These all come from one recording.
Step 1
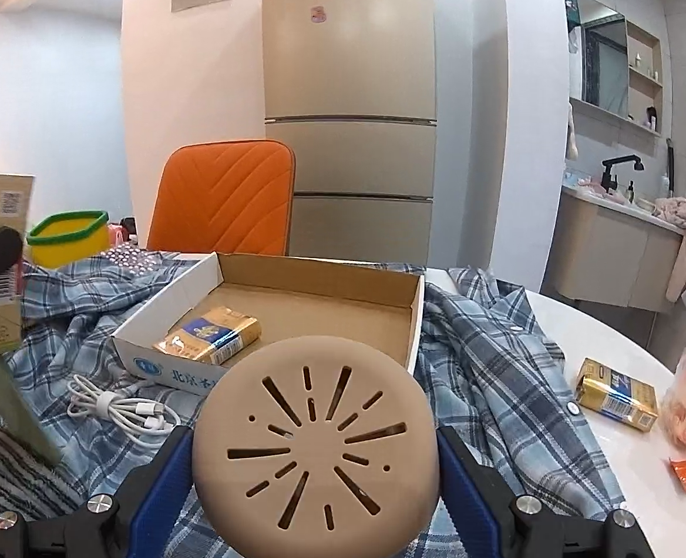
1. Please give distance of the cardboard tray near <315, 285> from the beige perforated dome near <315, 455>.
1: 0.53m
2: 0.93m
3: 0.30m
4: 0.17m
3
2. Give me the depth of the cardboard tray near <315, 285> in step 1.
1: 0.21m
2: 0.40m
2
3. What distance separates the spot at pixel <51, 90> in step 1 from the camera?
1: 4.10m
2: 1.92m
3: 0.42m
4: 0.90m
2
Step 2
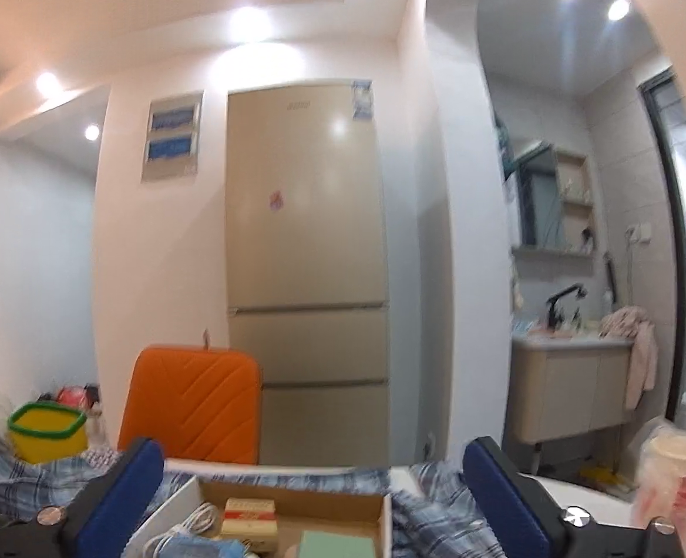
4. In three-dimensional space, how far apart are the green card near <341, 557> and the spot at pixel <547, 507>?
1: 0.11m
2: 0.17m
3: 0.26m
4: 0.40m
3
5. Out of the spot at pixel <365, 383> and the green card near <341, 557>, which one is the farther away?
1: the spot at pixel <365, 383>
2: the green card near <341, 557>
1
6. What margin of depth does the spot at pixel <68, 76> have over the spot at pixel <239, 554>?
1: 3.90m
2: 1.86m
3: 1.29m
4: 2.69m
3
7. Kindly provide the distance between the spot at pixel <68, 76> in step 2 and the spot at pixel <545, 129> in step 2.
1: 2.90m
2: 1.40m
1
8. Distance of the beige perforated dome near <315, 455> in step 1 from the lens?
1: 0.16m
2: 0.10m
2
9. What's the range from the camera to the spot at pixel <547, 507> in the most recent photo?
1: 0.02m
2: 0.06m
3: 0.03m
2
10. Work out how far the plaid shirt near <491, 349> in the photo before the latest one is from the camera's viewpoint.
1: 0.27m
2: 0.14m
1
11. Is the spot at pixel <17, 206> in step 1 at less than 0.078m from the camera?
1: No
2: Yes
1
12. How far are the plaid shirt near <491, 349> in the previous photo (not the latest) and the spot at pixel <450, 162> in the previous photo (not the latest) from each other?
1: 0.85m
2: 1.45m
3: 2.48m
2
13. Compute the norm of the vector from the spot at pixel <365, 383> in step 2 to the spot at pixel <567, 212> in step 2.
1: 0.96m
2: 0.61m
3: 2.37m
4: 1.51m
4
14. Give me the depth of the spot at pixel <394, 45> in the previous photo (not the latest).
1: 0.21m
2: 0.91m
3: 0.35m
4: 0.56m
2
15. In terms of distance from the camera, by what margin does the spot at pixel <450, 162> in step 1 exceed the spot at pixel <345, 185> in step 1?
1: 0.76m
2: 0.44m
2
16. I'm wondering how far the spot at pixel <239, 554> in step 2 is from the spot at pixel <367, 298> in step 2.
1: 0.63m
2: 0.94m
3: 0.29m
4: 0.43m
2
